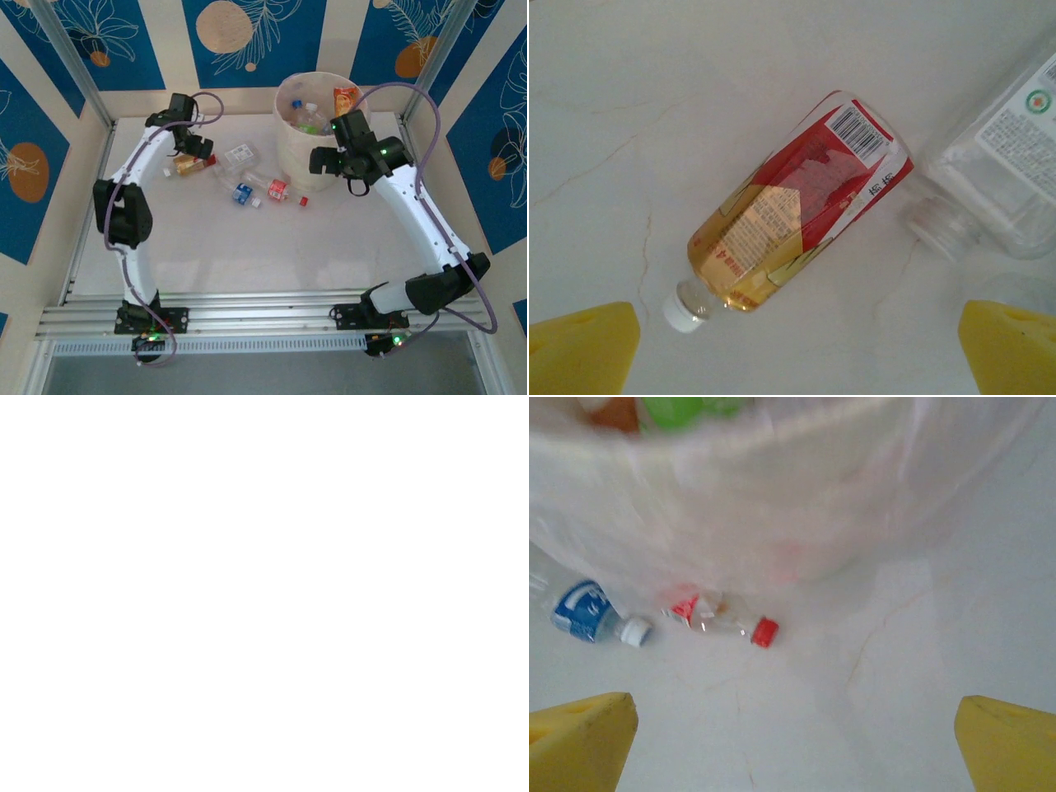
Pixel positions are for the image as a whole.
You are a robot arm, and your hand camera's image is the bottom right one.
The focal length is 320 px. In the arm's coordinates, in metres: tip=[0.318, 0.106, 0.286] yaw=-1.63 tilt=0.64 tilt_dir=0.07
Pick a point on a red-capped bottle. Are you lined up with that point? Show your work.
Red-capped bottle: pixel (722, 617)
Where the gripper would land, going straight down: (817, 664)
Offset right in the picture ≈ -0.109 m
Offset up in the picture ≈ 0.053 m
Picture right, in the arm's axes = (cos(yaw), sin(yaw)) = (cos(-1.63), sin(-1.63)) = (-0.059, -0.998)
Picture up, in the arm's axes = (-sin(yaw), cos(yaw)) = (0.998, -0.059)
Move = offset right × picture right + offset up × picture up = -0.109 × (-0.059, -0.998) + 0.053 × (0.998, -0.059) = (0.059, 0.106) m
Goal = tip + move = (0.318, 0.106) + (0.059, 0.106) = (0.377, 0.212) m
Length of the move = √(0.059² + 0.106²) = 0.121 m
Lined up (within 0.02 m)? 0.121 ≥ 0.02, so no
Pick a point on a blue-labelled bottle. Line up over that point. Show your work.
Blue-labelled bottle: pixel (583, 613)
Where the gripper would land, going straight down: (817, 664)
Offset right in the picture ≈ -0.243 m
Offset up in the picture ≈ 0.052 m
Picture right, in the arm's axes = (cos(yaw), sin(yaw)) = (cos(-1.63), sin(-1.63)) = (-0.059, -0.998)
Picture up, in the arm's axes = (-sin(yaw), cos(yaw)) = (0.998, -0.059)
Move = offset right × picture right + offset up × picture up = -0.243 × (-0.059, -0.998) + 0.052 × (0.998, -0.059) = (0.066, 0.239) m
Goal = tip + move = (0.318, 0.106) + (0.066, 0.239) = (0.384, 0.345) m
Length of the move = √(0.066² + 0.239²) = 0.248 m
Lined up before moving (within 0.02 m)? 0.248 ≥ 0.02, so no
